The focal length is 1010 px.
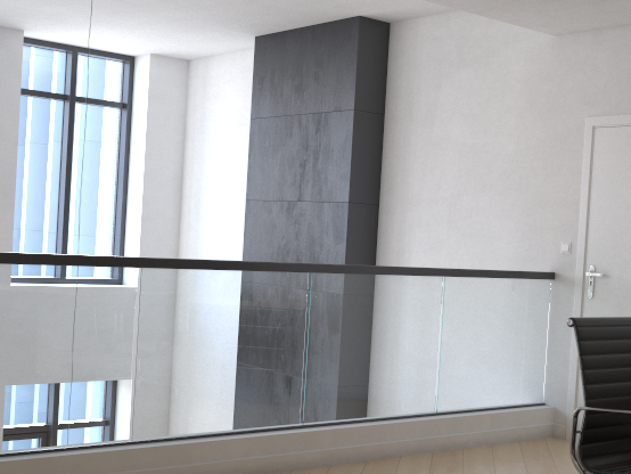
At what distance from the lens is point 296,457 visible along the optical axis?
537 cm

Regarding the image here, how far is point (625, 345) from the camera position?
405cm

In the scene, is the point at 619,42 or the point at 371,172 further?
the point at 371,172

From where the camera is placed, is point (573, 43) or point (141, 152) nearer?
point (573, 43)

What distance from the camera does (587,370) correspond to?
386 cm

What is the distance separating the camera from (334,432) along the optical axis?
18.2ft

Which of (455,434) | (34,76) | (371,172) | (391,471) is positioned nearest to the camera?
(391,471)

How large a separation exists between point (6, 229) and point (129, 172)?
1551 millimetres

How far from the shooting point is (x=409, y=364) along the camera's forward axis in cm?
597

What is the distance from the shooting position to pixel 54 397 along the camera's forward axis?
184 inches

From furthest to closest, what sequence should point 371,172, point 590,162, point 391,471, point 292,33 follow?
1. point 292,33
2. point 371,172
3. point 590,162
4. point 391,471

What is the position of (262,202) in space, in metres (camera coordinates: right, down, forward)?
(-0.46, -0.31, 9.00)

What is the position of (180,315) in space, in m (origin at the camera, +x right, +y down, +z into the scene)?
(-0.66, 0.39, 5.05)

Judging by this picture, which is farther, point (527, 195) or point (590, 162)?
point (527, 195)

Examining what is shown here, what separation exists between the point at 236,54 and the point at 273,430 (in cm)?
548

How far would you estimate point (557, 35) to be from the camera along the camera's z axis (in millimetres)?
6777

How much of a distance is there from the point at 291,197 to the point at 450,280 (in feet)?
9.11

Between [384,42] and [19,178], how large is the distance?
4.18 metres

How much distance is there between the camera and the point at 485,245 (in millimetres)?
7220

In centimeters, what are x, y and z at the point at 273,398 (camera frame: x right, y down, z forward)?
(-22, 86, 540)

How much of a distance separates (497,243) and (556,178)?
685mm

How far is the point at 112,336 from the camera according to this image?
15.9 ft

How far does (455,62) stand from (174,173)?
4112mm
